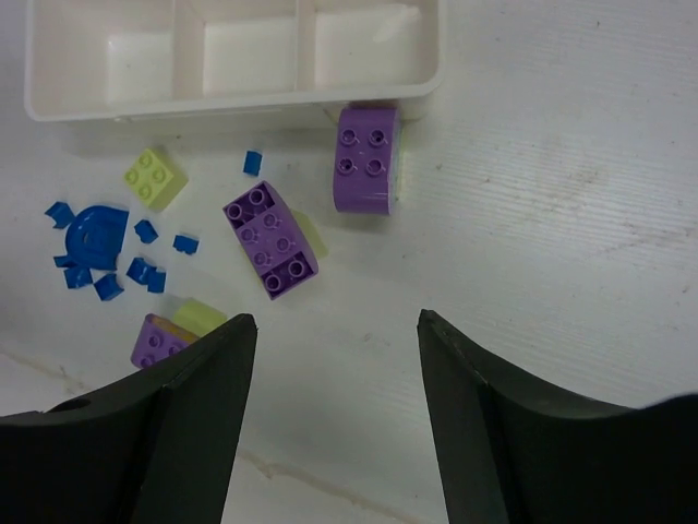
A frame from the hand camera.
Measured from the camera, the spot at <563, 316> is 270 millimeters away.
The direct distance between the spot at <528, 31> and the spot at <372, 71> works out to 103 millimeters.
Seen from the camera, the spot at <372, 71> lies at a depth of 292 millimeters.
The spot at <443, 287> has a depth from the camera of 285 millimeters.
